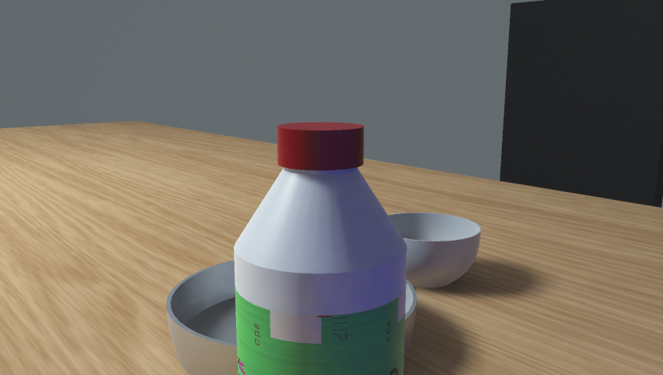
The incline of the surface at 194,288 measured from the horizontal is 85 deg.
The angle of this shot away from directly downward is 78 deg.
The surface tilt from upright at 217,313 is 90 deg.
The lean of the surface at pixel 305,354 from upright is 0 deg.
